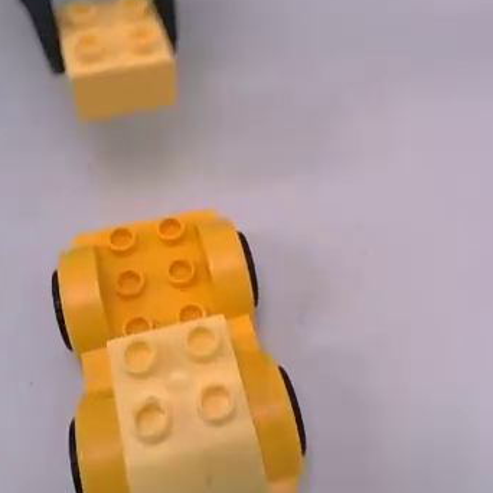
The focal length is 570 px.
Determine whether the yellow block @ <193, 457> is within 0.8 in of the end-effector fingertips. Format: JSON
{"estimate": false}
